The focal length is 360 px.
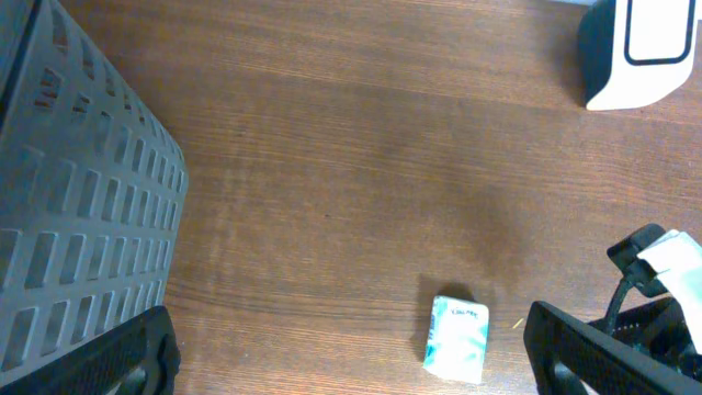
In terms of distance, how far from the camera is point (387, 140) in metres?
0.417

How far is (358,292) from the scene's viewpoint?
0.385 metres

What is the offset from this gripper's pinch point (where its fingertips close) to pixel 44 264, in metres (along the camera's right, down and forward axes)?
(-0.158, 0.000, 0.086)

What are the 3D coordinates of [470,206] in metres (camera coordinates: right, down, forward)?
(0.134, 0.009, 0.406)

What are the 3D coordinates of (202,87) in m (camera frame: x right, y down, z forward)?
(-0.179, -0.132, 0.421)

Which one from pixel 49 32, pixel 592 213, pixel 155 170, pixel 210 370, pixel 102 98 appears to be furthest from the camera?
pixel 592 213

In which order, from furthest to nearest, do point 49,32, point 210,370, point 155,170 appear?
point 210,370
point 155,170
point 49,32

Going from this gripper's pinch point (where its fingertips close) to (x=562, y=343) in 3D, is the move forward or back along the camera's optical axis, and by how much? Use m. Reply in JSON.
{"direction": "back", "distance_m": 0.020}

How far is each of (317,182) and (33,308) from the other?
0.267 metres

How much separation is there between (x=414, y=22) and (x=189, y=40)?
10.94 inches

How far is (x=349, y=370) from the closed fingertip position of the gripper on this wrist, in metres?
0.311

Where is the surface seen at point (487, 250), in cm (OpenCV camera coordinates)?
(15.1, 5.8, 39.8)

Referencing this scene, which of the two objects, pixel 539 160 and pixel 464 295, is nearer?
pixel 464 295

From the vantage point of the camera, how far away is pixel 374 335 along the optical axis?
0.378 metres

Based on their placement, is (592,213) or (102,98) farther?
(592,213)

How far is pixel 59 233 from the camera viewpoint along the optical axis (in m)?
0.189

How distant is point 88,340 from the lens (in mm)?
234

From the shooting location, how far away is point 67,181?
0.190 m

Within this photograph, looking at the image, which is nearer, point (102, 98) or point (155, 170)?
point (102, 98)

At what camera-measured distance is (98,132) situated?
0.211 metres

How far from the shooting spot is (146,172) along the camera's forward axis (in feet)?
0.930

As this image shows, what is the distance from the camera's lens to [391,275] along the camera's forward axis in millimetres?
389

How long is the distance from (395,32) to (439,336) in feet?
1.168

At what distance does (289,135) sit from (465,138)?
8.16 inches

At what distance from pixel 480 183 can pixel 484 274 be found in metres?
0.103

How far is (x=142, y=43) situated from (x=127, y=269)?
0.976 feet

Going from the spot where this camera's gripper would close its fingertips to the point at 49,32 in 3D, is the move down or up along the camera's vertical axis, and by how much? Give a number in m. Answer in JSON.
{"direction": "up", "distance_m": 0.112}
